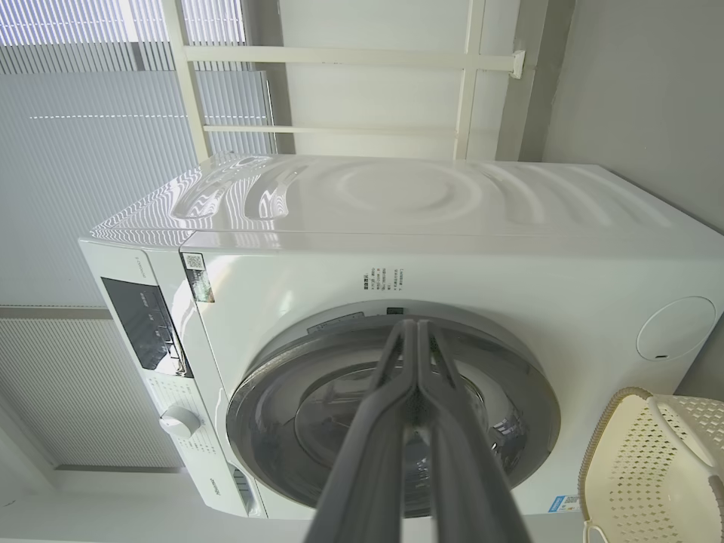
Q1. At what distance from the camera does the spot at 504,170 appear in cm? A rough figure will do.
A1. 64

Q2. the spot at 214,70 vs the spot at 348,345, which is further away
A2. spot at 214,70

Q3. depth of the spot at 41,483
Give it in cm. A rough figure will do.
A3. 198

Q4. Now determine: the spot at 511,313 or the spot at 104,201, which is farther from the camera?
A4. spot at 104,201

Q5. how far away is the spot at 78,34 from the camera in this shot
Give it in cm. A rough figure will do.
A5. 111

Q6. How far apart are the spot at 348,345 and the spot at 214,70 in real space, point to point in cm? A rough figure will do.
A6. 101

